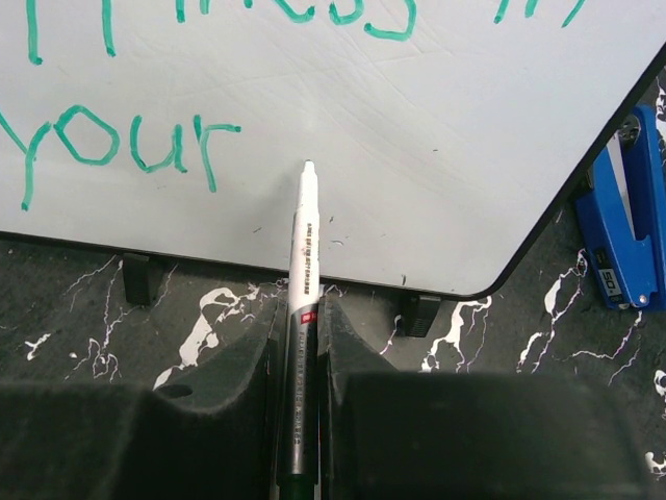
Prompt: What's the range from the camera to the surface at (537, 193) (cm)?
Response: About 22.1 centimetres.

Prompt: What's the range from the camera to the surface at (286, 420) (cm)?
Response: About 11.1 centimetres.

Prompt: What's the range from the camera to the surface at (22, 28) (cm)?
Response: About 16.0 centimetres.

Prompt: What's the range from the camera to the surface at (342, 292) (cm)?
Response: About 28.2 centimetres.

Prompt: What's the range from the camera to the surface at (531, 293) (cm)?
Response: About 31.1 centimetres.

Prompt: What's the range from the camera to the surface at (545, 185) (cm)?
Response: About 21.7 centimetres.

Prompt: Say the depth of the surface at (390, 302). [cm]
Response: Roughly 28.7 centimetres from the viewpoint.

